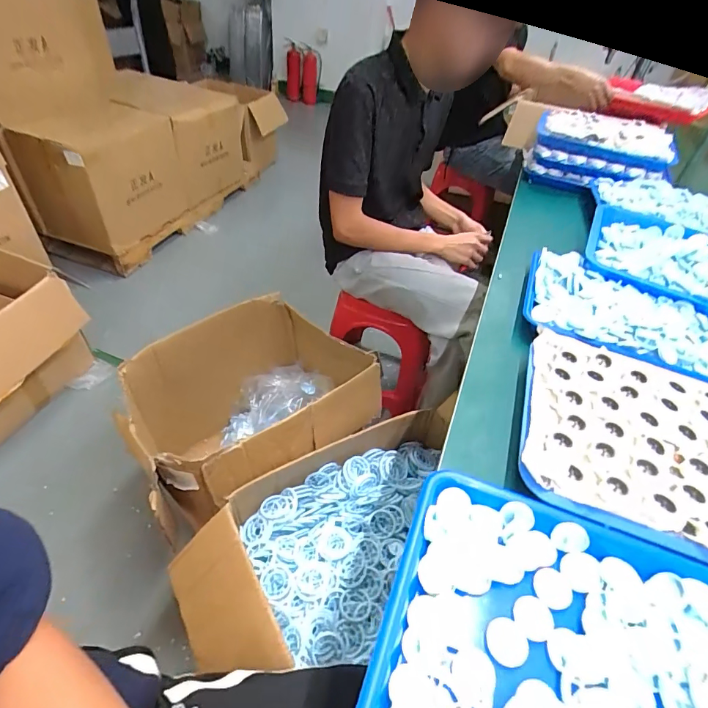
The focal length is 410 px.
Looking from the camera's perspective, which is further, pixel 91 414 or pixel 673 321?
pixel 91 414

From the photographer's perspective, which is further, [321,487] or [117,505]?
[117,505]

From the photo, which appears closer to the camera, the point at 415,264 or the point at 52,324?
the point at 415,264

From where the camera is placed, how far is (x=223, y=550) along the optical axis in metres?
0.717

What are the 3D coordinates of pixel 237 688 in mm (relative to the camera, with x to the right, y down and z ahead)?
(-142, 407, 499)

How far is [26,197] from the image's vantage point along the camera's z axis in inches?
61.23

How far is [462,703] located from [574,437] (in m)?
0.277

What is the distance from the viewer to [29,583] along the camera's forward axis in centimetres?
29.1

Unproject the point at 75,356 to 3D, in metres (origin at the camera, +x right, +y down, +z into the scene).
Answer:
(-0.891, 0.008, 1.315)

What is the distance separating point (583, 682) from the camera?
31.1cm

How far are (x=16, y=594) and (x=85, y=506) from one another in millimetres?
1014

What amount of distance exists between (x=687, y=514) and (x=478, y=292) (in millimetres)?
552

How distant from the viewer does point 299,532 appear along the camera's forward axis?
825 mm

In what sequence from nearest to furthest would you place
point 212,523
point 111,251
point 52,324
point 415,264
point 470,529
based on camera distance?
point 470,529
point 212,523
point 415,264
point 52,324
point 111,251

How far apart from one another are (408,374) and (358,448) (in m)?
0.409

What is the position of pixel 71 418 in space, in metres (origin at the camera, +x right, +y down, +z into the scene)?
(-0.886, 0.201, 1.287)

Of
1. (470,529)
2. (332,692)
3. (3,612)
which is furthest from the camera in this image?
(332,692)

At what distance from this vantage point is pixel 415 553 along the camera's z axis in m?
0.365

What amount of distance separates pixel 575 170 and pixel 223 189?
6.766 feet

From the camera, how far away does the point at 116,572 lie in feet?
3.299

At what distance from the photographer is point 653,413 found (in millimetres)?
481

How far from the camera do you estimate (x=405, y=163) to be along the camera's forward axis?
2.841 ft

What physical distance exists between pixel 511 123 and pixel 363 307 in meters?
0.688
